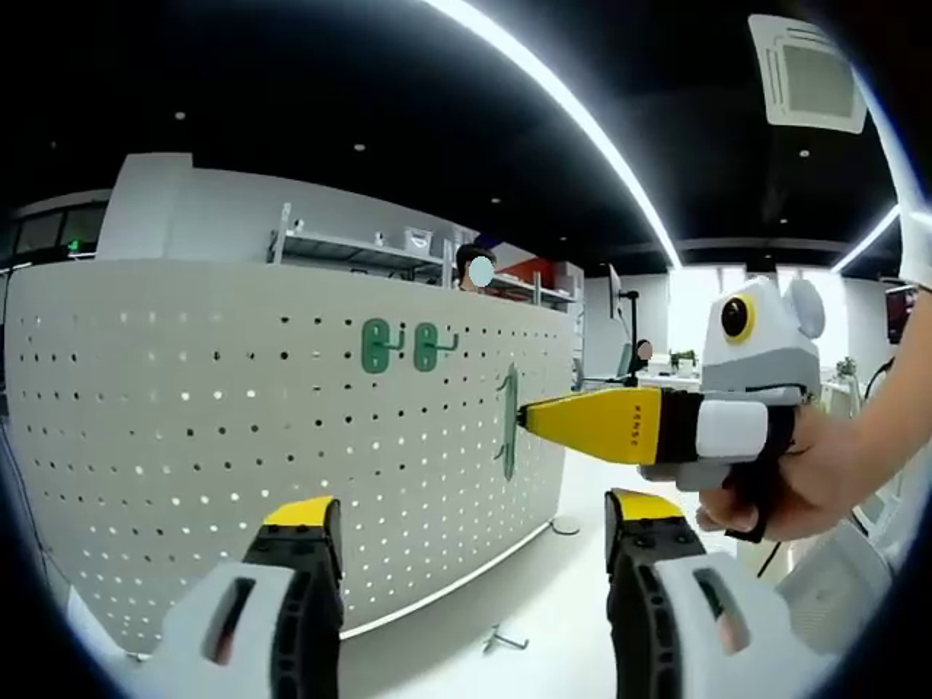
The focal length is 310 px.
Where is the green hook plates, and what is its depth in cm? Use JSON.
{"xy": [385, 347], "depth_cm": 25.1}
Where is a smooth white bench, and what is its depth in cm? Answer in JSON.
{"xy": [554, 597], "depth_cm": 29.8}
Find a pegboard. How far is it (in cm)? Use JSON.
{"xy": [220, 437], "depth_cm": 15.6}
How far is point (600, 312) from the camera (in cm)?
507.0
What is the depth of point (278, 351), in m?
0.188
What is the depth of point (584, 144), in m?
2.147
